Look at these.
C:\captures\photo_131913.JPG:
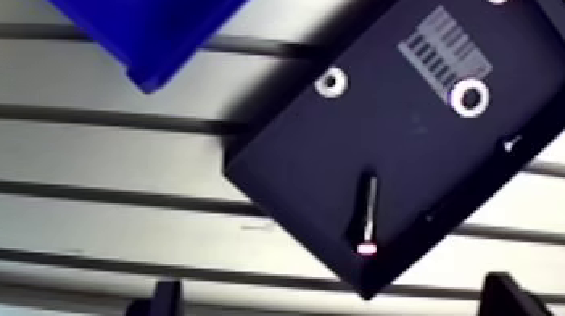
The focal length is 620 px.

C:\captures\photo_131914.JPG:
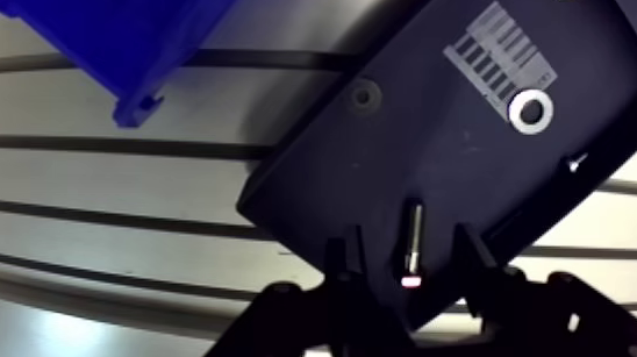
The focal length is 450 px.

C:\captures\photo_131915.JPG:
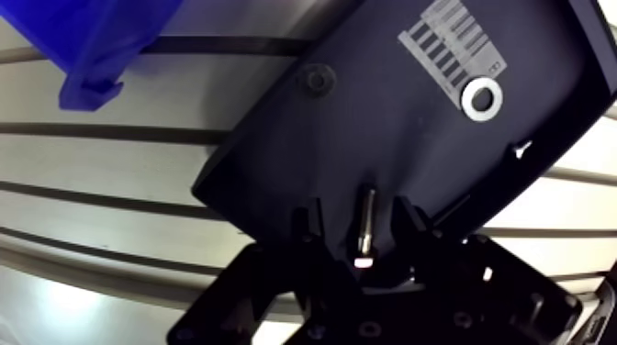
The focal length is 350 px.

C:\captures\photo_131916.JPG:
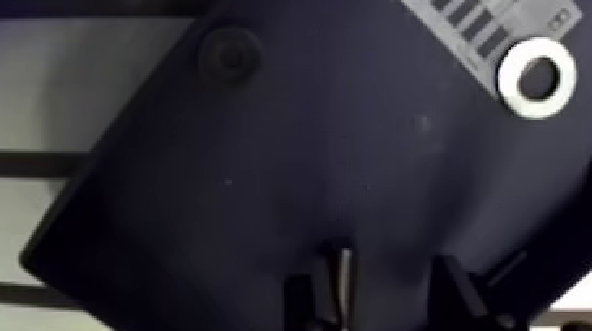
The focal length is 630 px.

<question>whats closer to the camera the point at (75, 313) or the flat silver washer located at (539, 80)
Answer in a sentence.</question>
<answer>For the point at (75, 313) versus the flat silver washer located at (539, 80), closer to the camera is the flat silver washer located at (539, 80).</answer>
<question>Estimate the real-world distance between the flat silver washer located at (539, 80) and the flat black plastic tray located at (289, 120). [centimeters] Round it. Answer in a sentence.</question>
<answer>The straight-line distance between the flat silver washer located at (539, 80) and the flat black plastic tray located at (289, 120) is 7 centimeters.</answer>
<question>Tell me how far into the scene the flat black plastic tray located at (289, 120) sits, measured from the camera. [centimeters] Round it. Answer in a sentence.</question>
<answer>Relative to the camera, the flat black plastic tray located at (289, 120) sits at a depth of 17 centimeters.</answer>
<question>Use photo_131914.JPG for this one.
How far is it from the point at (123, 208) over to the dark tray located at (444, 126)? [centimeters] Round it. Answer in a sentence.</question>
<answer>Measured point to point, the point at (123, 208) and the dark tray located at (444, 126) are 19 centimeters apart.</answer>
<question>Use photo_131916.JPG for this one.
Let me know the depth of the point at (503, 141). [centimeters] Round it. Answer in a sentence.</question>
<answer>Relative to the camera, the point at (503, 141) sits at a depth of 17 centimeters.</answer>
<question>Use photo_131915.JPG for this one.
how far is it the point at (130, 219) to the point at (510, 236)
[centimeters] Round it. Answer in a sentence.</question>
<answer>The direct distance between the point at (130, 219) and the point at (510, 236) works out to 26 centimeters.</answer>
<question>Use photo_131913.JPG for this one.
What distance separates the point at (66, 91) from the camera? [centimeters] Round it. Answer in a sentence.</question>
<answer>The point at (66, 91) lies at roughly 34 centimeters from the camera.</answer>
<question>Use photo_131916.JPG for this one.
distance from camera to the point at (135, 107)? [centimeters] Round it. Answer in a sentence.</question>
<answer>The range from the camera to the point at (135, 107) is 14 centimeters.</answer>
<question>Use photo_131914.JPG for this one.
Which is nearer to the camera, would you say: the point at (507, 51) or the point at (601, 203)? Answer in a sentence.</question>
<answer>Of the point at (601, 203) and the point at (507, 51), the one nearer the lens is the point at (507, 51).</answer>
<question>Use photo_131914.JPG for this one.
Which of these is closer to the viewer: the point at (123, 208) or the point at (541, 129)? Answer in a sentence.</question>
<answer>Out of the point at (123, 208) and the point at (541, 129), closest to the camera is the point at (541, 129).</answer>
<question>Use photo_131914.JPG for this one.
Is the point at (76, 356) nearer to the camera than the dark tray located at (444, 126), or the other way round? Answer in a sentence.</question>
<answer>From the camera's viewpoint, the closer of the dark tray located at (444, 126) and the point at (76, 356) is the dark tray located at (444, 126).</answer>
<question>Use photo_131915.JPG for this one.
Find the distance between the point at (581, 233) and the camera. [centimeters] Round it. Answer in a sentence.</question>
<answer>Along the camera's viewing axis, the point at (581, 233) is 21 centimeters out.</answer>
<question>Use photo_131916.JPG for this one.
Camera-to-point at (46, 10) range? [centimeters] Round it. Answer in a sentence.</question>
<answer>The depth of the point at (46, 10) is 16 centimeters.</answer>
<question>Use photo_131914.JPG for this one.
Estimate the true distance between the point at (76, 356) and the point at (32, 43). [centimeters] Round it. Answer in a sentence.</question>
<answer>Going straight from the point at (76, 356) to the point at (32, 43) covers 24 centimeters.</answer>
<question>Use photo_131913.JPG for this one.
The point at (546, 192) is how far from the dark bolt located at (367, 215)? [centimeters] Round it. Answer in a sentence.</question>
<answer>From the dark bolt located at (367, 215) to the point at (546, 192) it is 13 centimeters.</answer>
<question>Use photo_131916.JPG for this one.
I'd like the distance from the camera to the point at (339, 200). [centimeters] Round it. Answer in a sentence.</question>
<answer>The camera depth at the point at (339, 200) is 18 centimeters.</answer>
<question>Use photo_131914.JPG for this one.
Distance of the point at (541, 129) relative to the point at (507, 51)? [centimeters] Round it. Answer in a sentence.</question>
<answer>The straight-line distance between the point at (507, 51) and the point at (541, 129) is 4 centimeters.</answer>
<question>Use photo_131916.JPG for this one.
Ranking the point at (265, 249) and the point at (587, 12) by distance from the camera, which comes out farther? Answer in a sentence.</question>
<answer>Out of the point at (265, 249) and the point at (587, 12), the one further from the camera is the point at (265, 249).</answer>
